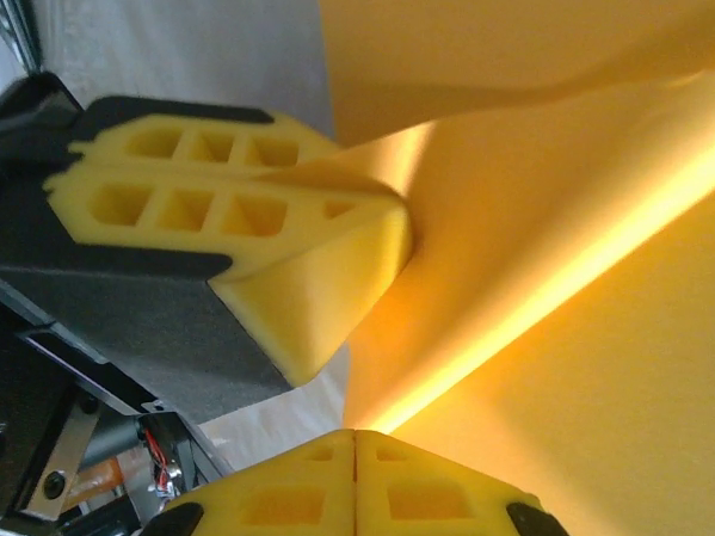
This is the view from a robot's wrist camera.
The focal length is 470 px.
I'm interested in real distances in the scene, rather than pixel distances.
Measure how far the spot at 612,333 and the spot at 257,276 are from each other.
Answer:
5.8cm
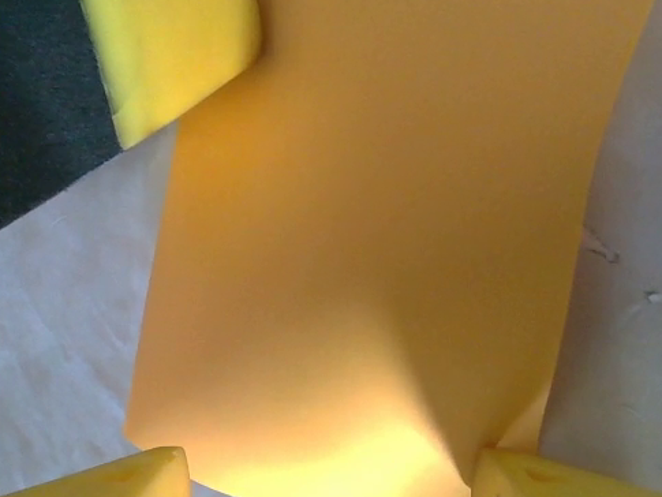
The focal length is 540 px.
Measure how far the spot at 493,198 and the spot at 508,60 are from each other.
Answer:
2.1cm
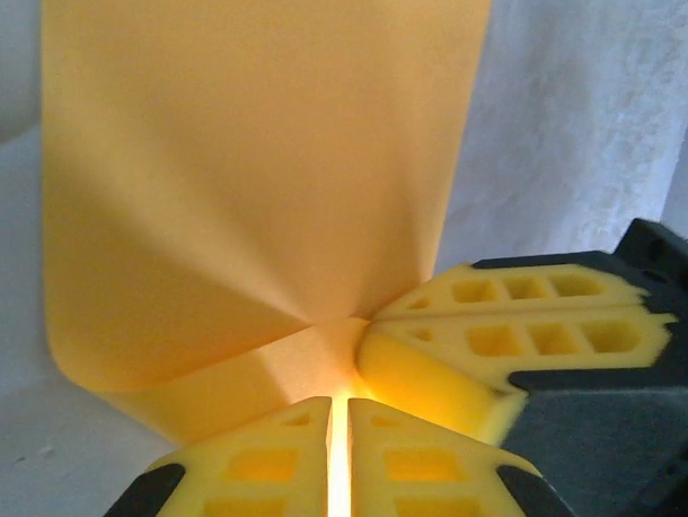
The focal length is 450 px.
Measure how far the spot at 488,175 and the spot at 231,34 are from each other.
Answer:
10.1cm
